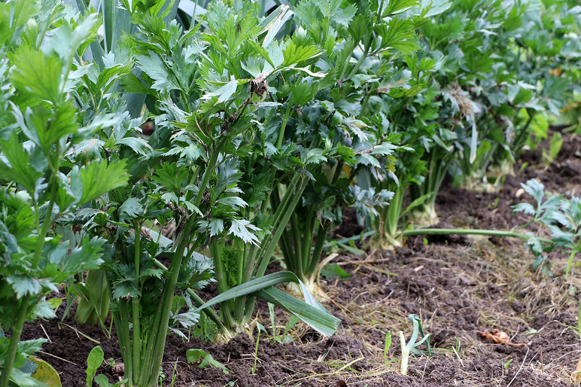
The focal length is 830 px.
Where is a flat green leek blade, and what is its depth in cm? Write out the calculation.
Location: (283, 300)
Edge pixels: (216, 296), (340, 320)
Size in pixels = sqrt((340 - 216)^2 + (320 - 296)^2) = 126 px
Actual size ≈ 16.5 cm
Depth = focal length * actual size / size in pixels = 830 * 16.5 / 126 = 108.7 cm
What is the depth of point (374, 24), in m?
1.063
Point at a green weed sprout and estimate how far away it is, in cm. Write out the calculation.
Location: (413, 343)
Edge pixels: (404, 375), (419, 316)
Size in pixels = sqrt((419 - 404)^2 + (375 - 316)^2) = 61 px
Actual size ≈ 8.4 cm
Depth = focal length * actual size / size in pixels = 830 * 8.4 / 61 = 114.3 cm
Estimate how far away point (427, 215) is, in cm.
168.7
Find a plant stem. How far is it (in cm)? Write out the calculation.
Location: (198, 301)
Edge pixels: (154, 259), (225, 328)
Size in pixels = sqrt((225 - 154)^2 + (328 - 259)^2) = 99 px
Actual size ≈ 13.4 cm
Depth = focal length * actual size / size in pixels = 830 * 13.4 / 99 = 112.3 cm
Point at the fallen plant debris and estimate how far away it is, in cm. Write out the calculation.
Location: (499, 338)
Edge pixels: (476, 332), (525, 346)
Size in pixels = sqrt((525 - 476)^2 + (346 - 332)^2) = 51 px
Actual size ≈ 7.7 cm
Depth = focal length * actual size / size in pixels = 830 * 7.7 / 51 = 125.3 cm
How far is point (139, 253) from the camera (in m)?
0.979
